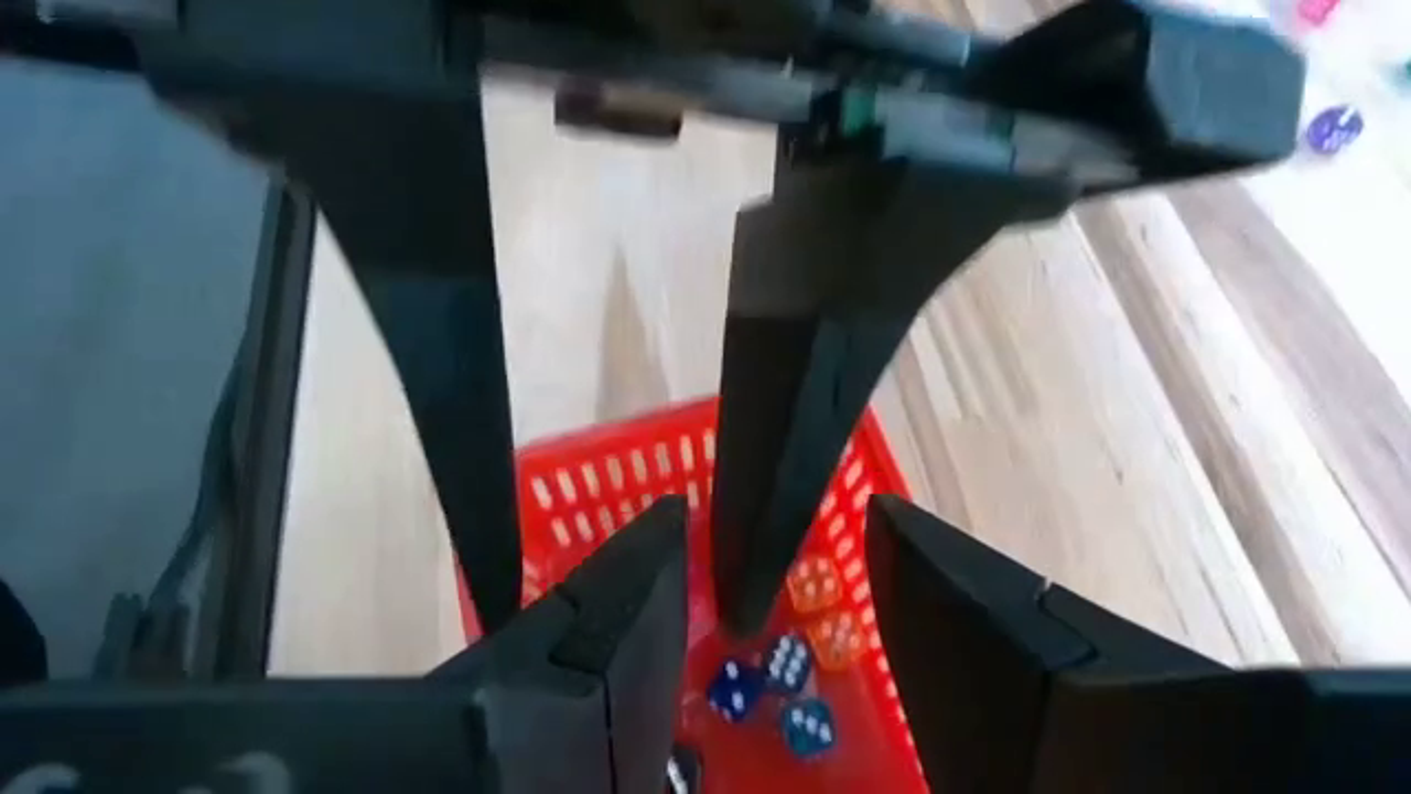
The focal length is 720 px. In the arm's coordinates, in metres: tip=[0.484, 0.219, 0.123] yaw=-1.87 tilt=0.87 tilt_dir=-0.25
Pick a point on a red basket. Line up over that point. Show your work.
Red basket: pixel (596, 475)
Spot straight below the gripper: (789, 518)
Offset right in the image ≈ -0.051 m
Offset up in the image ≈ 0.042 m
Image right, in the arm's axes = (cos(yaw), sin(yaw)) = (cos(-1.87), sin(-1.87)) = (-0.295, -0.956)
Image up, in the arm's axes = (-sin(yaw), cos(yaw)) = (0.956, -0.295)
Move = offset right · image right + offset up · image up = -0.051 · (-0.295, -0.956) + 0.042 · (0.956, -0.295) = (0.055, 0.036) m
Target = tip + move = (0.484, 0.219) + (0.055, 0.036) = (0.539, 0.255) m
Distance to move = √(0.055² + 0.036²) = 0.066 m
Lined up to begin with (within 0.02 m)? 0.066 ≥ 0.02, so no
